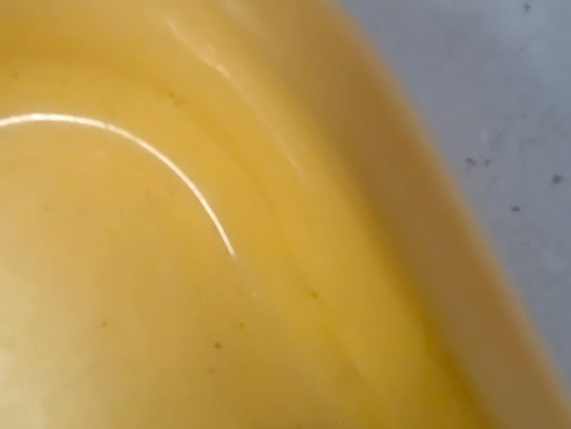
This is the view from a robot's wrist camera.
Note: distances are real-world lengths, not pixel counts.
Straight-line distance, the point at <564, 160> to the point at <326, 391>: 5.9 cm.
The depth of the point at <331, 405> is 10.2 cm.
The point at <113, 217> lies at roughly 9.5 cm from the camera.
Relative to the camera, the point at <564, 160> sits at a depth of 11.1 cm.
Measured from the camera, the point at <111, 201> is 9.5 cm away.
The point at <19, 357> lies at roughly 9.5 cm from the camera.
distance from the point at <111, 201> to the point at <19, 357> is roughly 2.9 cm
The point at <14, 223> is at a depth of 9.3 cm.
